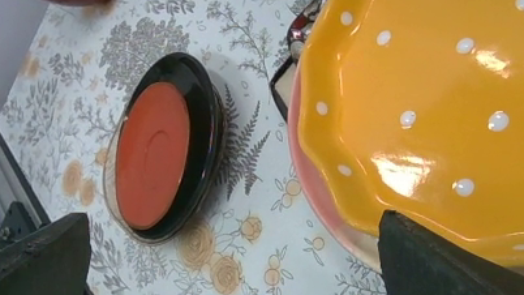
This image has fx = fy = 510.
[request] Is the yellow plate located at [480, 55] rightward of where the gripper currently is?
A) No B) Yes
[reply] B)
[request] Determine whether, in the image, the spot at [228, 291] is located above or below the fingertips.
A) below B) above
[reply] A)
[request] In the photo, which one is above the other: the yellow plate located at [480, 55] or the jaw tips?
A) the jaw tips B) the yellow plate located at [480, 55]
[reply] B)
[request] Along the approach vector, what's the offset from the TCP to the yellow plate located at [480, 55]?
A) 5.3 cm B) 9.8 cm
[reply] B)
